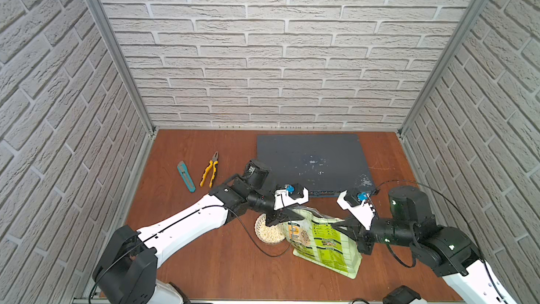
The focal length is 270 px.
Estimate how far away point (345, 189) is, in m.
0.605
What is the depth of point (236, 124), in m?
1.260
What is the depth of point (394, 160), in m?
1.129
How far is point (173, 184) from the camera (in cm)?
104.5
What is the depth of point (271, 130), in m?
1.251
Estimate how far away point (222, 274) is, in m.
0.837
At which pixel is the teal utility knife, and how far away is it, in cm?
(182, 166), 108.4 cm
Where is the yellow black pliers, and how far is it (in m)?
(213, 162), 1.092 m
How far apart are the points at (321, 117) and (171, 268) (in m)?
0.859
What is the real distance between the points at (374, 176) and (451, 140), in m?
0.292
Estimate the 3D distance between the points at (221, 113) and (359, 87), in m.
0.602
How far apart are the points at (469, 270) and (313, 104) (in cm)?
84.0
